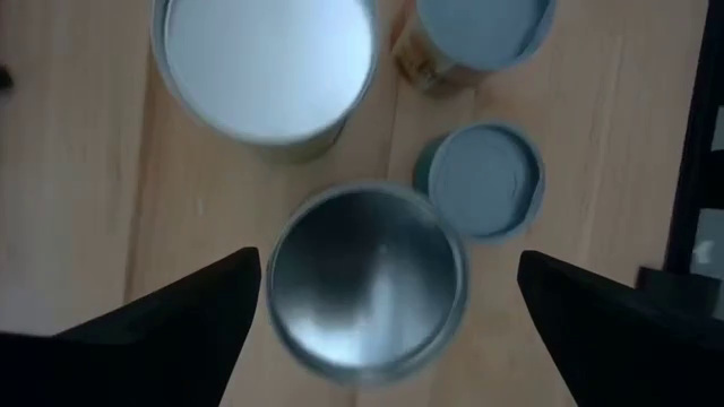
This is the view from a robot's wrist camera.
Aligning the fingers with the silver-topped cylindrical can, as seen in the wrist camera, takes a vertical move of 1 centimeter down.
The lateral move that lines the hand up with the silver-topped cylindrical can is 1 centimeter to the left.
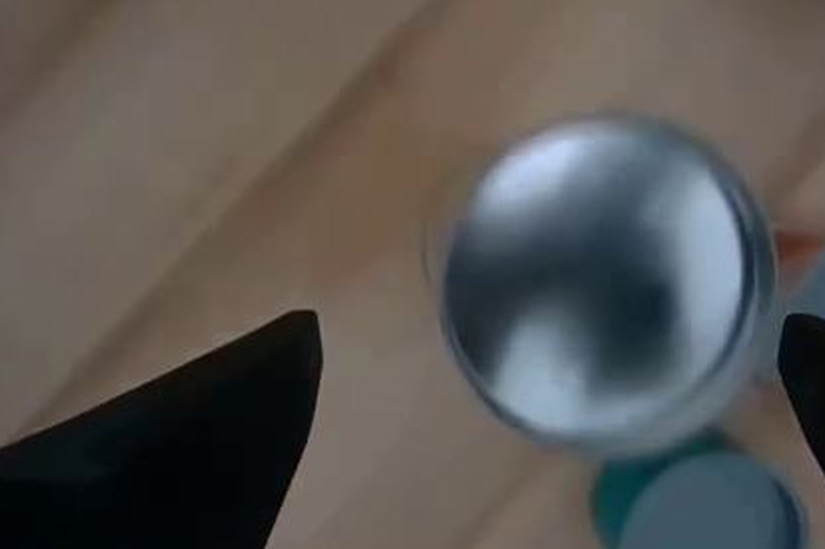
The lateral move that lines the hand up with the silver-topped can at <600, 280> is 1 centimeter to the right.
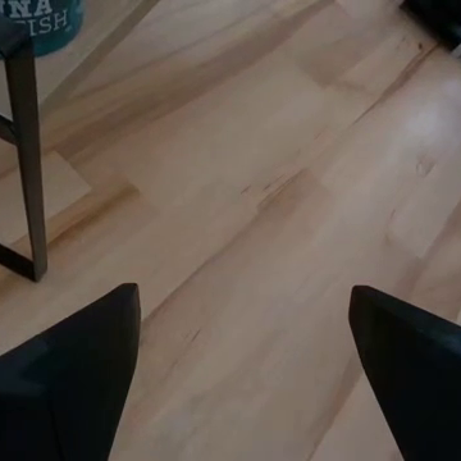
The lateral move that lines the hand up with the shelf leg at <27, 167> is 8 centimeters to the left.
